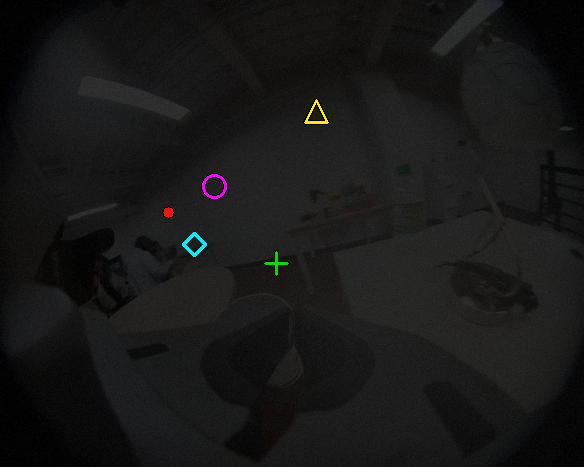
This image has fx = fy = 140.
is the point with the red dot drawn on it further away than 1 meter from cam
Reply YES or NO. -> YES.
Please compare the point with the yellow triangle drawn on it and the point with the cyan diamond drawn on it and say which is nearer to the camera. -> Of the point with the yellow triangle drawn on it and the point with the cyan diamond drawn on it, the shallower in depth is the point with the yellow triangle drawn on it.
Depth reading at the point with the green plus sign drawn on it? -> Measured from the camera, the point with the green plus sign drawn on it is 2.46 meters away.
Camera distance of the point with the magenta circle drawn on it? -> Measured from the camera, the point with the magenta circle drawn on it is 2.18 meters away.
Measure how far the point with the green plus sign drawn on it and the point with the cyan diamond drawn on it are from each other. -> The point with the green plus sign drawn on it and the point with the cyan diamond drawn on it are 1.94 meters apart.
